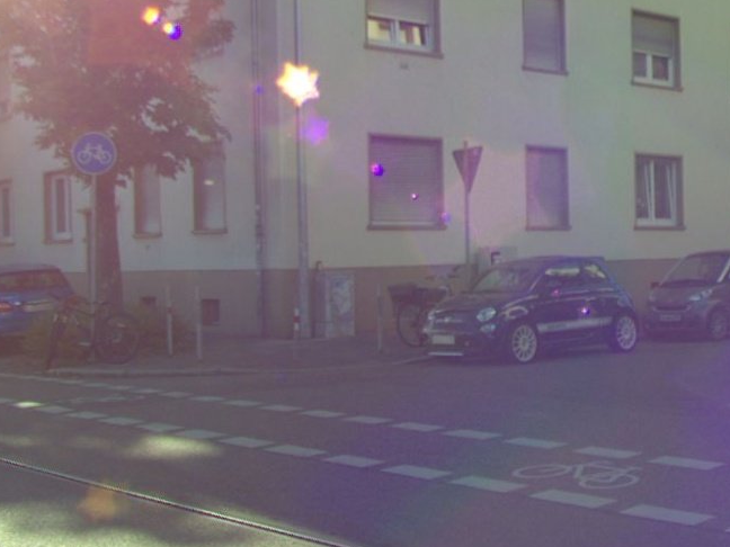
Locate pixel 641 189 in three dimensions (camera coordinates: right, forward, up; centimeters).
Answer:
(645, 2552, 190)

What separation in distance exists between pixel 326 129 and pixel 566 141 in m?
5.99

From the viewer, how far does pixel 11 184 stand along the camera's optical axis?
98.0 ft

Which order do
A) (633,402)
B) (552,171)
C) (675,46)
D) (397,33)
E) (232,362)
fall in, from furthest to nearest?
(675,46) > (552,171) > (397,33) > (232,362) > (633,402)

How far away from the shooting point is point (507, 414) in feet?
33.7

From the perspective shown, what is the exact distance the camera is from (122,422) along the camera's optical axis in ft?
35.6

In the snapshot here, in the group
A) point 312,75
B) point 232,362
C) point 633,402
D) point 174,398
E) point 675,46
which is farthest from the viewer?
point 675,46

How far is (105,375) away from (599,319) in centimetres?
701

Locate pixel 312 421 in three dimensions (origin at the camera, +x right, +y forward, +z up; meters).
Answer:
(-0.45, 10.30, -1.30)

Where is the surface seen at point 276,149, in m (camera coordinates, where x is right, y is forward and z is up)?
(-1.43, 19.19, 2.03)

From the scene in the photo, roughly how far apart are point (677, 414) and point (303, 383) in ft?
17.4

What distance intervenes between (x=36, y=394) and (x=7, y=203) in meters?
18.5

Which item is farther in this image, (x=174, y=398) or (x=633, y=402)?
(x=174, y=398)

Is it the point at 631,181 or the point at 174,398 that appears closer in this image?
the point at 174,398

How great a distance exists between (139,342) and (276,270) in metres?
2.77

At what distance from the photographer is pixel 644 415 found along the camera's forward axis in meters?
9.98

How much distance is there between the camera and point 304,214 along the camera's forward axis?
62.9 feet

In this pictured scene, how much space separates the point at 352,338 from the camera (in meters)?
19.6

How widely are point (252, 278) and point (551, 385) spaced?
8.25 metres

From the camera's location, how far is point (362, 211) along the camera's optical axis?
2009 cm

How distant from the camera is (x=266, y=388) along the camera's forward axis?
43.9 ft

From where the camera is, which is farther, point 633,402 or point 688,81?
point 688,81

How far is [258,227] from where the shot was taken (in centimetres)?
1957
